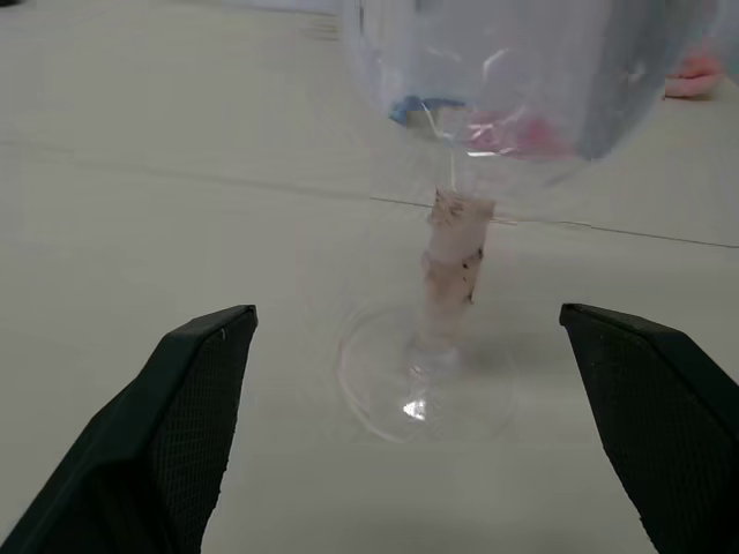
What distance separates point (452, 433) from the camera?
0.162 metres

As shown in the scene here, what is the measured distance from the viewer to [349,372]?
181mm

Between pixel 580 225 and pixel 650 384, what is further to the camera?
pixel 580 225

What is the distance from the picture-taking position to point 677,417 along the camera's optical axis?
0.217ft

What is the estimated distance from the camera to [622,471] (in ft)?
0.261

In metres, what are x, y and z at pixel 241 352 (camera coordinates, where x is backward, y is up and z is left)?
(-0.093, -0.015, 0.025)

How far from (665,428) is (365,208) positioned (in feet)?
0.690

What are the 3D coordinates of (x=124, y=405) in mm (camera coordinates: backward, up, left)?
(-61, -17, 33)

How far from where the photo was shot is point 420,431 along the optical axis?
16.3cm

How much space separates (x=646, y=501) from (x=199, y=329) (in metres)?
0.079

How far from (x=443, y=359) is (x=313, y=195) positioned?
134 mm

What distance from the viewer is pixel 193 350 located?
0.233 feet

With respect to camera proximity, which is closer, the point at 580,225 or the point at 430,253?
the point at 430,253

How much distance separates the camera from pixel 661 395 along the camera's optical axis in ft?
0.228

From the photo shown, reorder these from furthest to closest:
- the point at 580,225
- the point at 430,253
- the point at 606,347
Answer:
1. the point at 580,225
2. the point at 430,253
3. the point at 606,347

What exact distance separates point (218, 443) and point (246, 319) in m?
0.026

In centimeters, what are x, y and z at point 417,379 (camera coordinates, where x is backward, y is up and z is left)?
(-18.0, -4.0, -2.2)

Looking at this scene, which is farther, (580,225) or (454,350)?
(580,225)

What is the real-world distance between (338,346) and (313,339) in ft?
0.037

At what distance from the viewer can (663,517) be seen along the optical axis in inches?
2.72

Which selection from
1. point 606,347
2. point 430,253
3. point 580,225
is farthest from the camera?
point 580,225

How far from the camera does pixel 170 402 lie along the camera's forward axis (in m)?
0.062
